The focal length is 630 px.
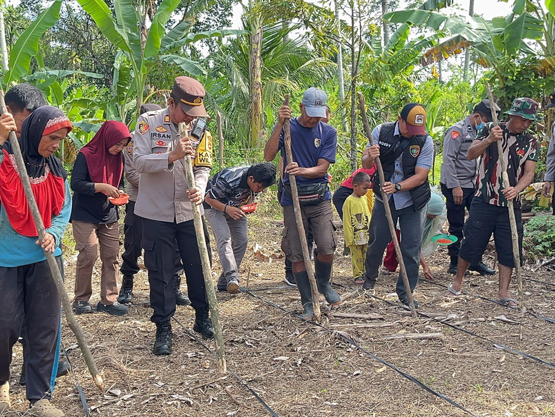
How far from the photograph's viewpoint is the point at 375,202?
6073 millimetres

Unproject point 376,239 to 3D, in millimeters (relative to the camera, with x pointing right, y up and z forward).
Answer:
(942, -293, 6015)

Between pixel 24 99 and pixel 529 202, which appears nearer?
pixel 24 99

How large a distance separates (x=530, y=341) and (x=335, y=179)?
7308mm

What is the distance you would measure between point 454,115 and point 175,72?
8.55 metres

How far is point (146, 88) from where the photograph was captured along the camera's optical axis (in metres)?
12.7

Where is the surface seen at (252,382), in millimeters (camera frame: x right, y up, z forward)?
(-167, -1156, 4177)

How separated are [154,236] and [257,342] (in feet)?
4.02

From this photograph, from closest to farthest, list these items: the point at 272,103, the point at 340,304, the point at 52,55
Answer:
the point at 340,304 < the point at 272,103 < the point at 52,55

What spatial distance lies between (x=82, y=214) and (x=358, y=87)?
8817 mm

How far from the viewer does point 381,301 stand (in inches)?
240

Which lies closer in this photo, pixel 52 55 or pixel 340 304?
pixel 340 304

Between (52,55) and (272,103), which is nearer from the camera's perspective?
(272,103)

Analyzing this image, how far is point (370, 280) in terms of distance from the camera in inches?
256

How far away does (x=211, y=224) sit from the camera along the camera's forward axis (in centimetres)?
650

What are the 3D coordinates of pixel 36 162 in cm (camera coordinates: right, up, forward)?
(-139, 26, 358)

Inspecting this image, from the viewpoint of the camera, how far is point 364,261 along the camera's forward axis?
6.85 meters

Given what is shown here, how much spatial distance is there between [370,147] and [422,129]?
579mm

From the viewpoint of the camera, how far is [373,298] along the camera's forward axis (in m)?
6.19

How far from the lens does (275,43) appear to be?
45.7 feet

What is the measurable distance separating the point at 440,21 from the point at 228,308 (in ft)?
21.4

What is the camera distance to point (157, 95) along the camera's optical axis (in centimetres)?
1264

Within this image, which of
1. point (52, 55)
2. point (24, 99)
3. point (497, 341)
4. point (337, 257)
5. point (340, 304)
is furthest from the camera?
point (52, 55)
